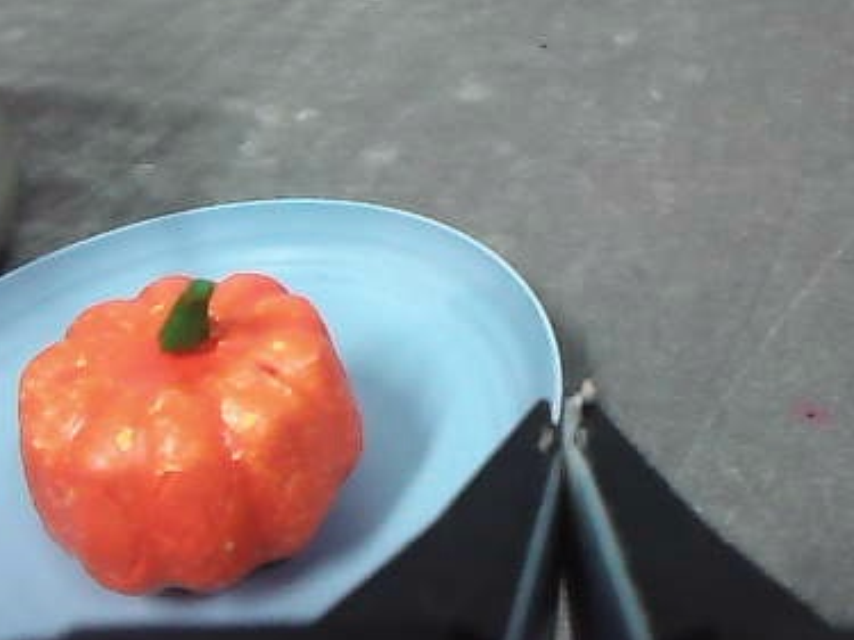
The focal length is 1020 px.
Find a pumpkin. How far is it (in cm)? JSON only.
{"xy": [190, 429], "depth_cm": 22.8}
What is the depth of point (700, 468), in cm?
28.2
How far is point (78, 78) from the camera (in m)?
0.51
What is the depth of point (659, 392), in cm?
30.7
